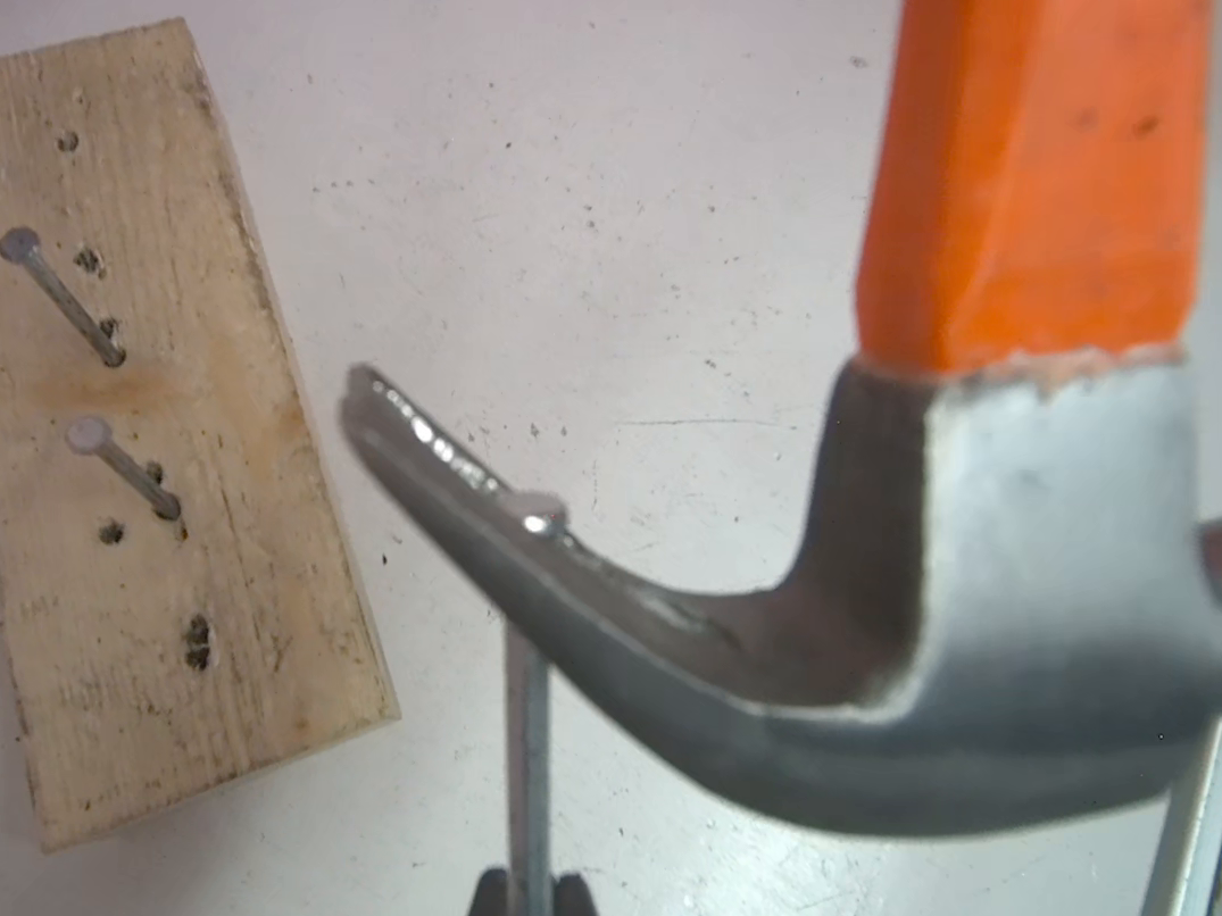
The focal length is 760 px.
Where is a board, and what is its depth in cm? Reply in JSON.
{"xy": [189, 635], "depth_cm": 17.9}
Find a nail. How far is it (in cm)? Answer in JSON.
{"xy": [22, 248], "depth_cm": 15.4}
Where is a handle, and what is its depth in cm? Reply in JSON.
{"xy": [1037, 186], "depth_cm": 5.3}
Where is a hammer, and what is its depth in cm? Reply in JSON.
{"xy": [999, 646], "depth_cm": 5.8}
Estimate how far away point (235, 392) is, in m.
0.196
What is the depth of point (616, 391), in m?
0.249
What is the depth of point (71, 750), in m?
0.170
